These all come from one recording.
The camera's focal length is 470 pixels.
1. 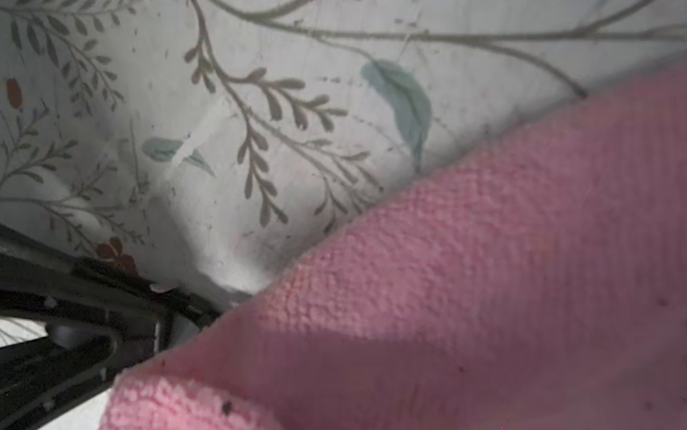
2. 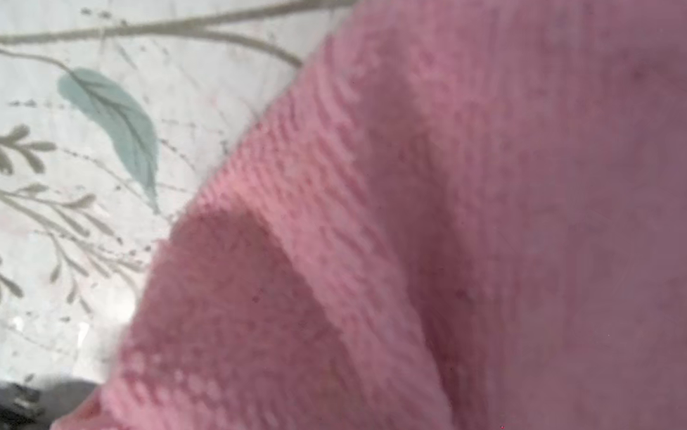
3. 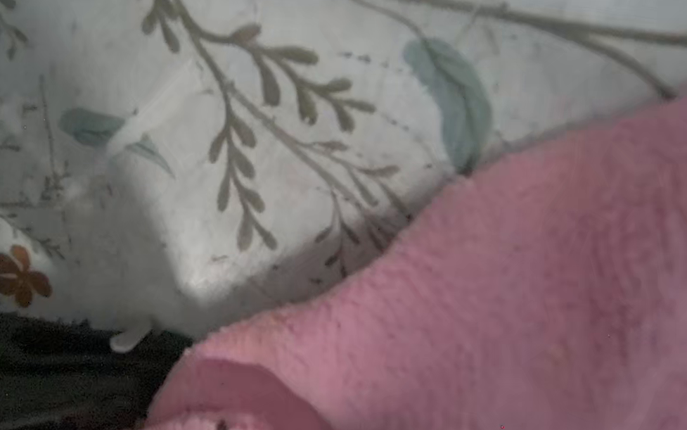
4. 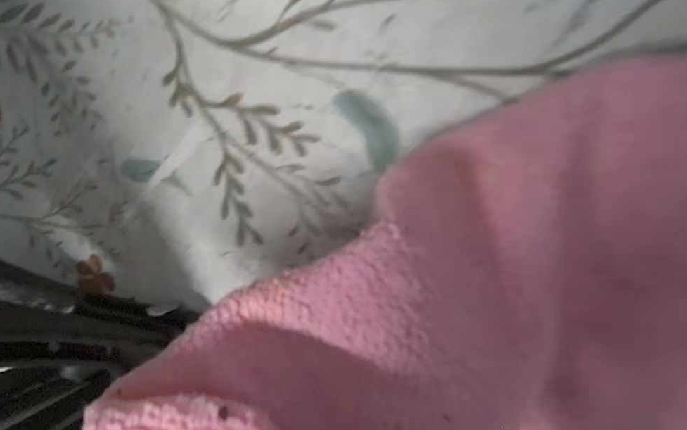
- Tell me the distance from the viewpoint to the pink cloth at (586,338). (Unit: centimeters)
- about 12 cm
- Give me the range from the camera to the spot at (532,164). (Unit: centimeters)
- about 12 cm
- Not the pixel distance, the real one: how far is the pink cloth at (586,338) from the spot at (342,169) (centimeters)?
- about 7 cm
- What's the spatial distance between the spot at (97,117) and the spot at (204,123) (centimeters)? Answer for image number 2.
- about 2 cm
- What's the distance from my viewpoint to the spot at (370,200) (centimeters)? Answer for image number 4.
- about 13 cm
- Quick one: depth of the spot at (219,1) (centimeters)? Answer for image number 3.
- about 8 cm
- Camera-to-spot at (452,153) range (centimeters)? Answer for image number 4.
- about 12 cm
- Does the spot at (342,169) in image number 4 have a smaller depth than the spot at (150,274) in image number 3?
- no
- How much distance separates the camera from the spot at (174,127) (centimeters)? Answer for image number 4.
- about 13 cm
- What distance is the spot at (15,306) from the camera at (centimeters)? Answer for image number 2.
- about 9 cm
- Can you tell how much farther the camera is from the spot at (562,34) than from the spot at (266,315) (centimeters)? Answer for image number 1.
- about 2 cm
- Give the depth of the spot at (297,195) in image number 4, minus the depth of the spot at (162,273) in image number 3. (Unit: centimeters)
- 3 cm
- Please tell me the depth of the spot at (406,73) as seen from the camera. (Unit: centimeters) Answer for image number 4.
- about 12 cm
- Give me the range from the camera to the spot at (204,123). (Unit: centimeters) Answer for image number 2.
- about 8 cm
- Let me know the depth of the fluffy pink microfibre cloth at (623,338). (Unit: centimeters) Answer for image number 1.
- about 10 cm
